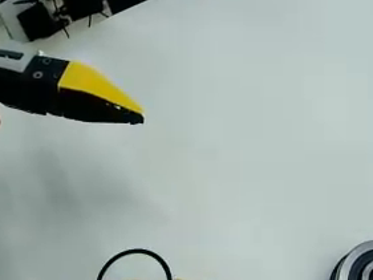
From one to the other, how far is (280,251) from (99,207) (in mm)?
115

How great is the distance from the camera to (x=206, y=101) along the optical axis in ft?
0.765

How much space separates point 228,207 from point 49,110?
114 millimetres

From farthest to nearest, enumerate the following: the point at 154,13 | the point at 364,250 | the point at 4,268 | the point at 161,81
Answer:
the point at 154,13
the point at 161,81
the point at 4,268
the point at 364,250

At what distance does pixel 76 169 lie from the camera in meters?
0.206

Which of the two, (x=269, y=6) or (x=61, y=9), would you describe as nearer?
(x=269, y=6)

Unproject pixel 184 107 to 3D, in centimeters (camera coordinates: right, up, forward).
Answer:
(-0.1, 2.8, 23.4)

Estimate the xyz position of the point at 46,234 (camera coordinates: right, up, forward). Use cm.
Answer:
(-9.2, -6.4, 16.5)

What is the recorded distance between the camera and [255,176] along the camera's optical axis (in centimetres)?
17.0

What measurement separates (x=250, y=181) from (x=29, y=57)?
14.7 cm

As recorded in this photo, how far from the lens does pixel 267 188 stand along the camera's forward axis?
0.161 meters

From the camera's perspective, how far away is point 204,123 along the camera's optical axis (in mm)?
214

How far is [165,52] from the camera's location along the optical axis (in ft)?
1.039

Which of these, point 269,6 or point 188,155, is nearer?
point 188,155

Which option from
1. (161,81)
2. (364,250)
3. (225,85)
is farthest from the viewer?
(161,81)

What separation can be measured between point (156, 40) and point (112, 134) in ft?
0.577

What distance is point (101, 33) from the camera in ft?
1.405

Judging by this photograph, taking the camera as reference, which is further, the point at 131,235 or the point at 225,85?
the point at 225,85

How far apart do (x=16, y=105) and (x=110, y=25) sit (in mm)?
363

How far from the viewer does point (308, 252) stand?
0.127 metres

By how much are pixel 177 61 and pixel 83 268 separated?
225mm

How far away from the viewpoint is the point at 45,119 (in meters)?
0.269

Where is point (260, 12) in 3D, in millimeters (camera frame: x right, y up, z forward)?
(108, 177, 358)
